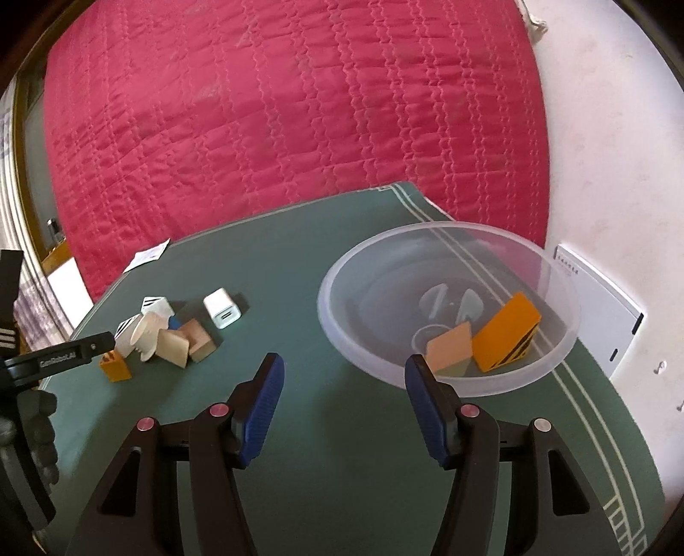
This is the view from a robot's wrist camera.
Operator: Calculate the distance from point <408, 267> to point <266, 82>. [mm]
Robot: 544 mm
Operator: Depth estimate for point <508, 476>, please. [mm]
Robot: 98 mm
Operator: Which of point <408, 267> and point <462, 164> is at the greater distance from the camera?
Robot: point <462, 164>
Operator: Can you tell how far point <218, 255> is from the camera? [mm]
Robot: 441 mm
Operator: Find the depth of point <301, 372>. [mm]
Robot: 199 mm
